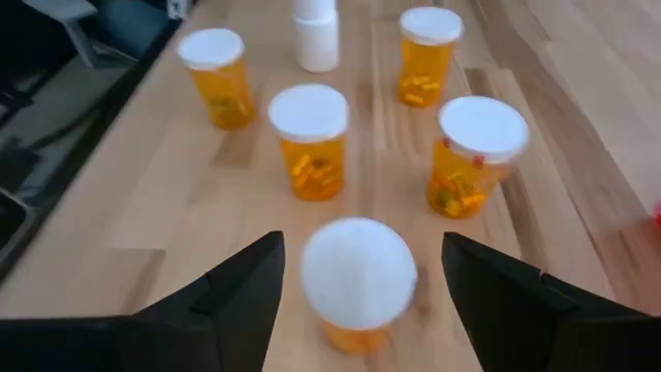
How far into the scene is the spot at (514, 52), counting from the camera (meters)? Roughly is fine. 0.34 m
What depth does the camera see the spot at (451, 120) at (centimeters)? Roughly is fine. 18 cm
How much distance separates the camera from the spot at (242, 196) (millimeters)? 237 mm
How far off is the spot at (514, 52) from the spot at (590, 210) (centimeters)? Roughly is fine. 19 cm
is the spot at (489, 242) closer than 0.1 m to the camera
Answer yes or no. No
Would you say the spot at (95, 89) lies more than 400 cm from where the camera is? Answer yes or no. No
